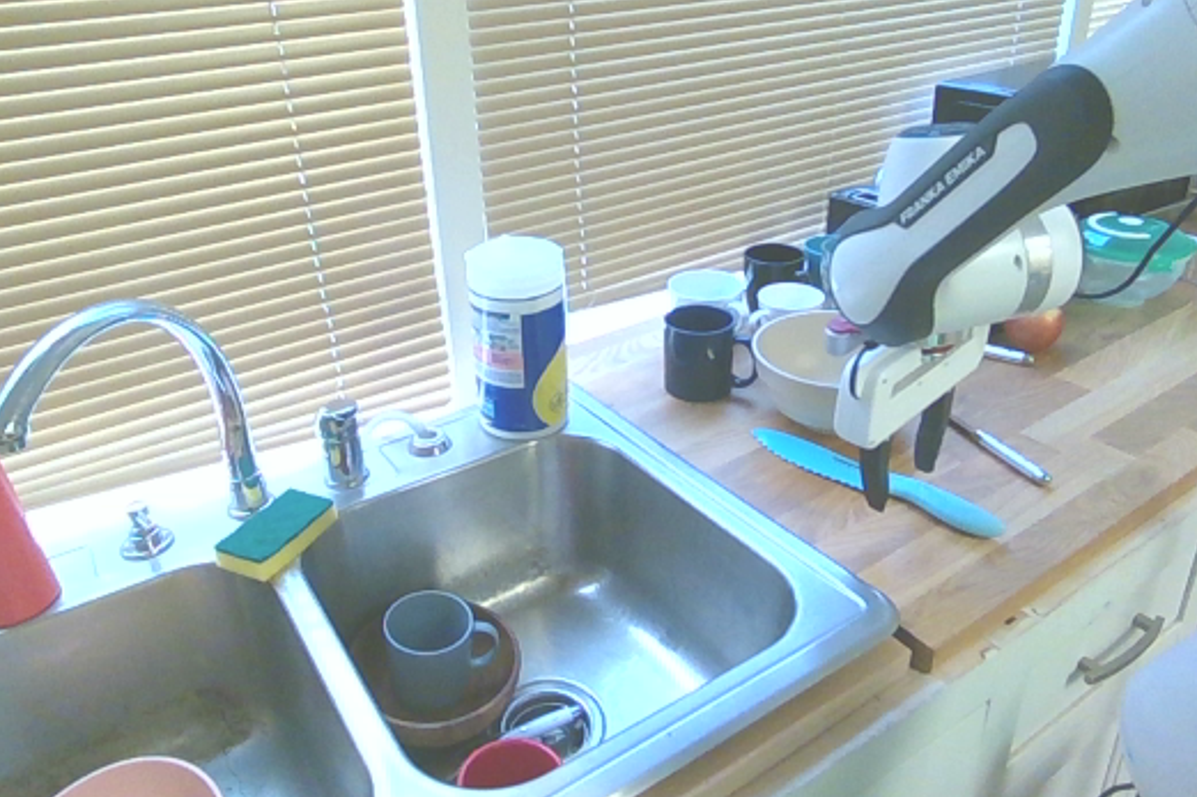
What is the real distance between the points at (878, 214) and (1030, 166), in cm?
12.7
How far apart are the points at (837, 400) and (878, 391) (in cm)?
3.5
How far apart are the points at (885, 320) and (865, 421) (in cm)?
15.1
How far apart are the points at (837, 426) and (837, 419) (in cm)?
0.6
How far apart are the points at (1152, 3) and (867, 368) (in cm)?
35.0
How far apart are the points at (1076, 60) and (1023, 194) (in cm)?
7.3
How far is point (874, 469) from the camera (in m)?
0.806
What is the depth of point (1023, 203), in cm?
50.6
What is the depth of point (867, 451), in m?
0.801
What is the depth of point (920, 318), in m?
0.612
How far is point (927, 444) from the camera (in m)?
0.870
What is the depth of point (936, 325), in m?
0.624
